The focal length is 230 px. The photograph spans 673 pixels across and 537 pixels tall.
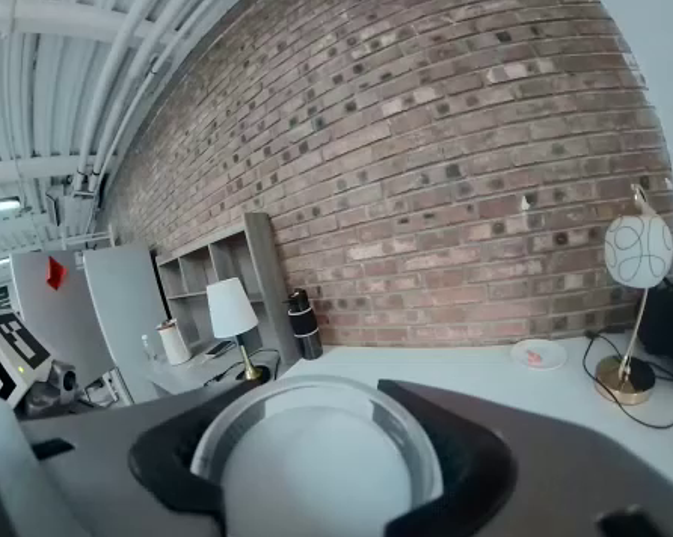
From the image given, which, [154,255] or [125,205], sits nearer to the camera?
[154,255]

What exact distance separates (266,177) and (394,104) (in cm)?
54.8

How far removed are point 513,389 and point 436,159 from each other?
0.62m

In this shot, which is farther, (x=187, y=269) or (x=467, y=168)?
(x=187, y=269)

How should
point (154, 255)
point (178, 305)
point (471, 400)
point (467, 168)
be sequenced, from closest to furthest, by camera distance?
1. point (471, 400)
2. point (467, 168)
3. point (178, 305)
4. point (154, 255)

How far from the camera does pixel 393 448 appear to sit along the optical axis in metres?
0.07

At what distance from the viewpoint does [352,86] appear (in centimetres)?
63.8

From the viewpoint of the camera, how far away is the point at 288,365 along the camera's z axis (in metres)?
0.83

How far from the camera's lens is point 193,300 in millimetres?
1258

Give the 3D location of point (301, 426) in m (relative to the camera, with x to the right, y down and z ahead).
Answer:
(-0.014, 0.066, 0.083)

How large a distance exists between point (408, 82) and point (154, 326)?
203.4 centimetres

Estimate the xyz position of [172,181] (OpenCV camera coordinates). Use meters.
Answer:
(-1.046, -0.571, 1.209)

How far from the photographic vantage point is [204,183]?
41.59 inches

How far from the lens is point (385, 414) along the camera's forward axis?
7.7 cm

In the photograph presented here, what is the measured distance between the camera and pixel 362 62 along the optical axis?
23.67 inches

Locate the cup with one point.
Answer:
[319,484]

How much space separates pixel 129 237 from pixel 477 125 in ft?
9.44

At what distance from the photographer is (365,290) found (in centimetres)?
77.8
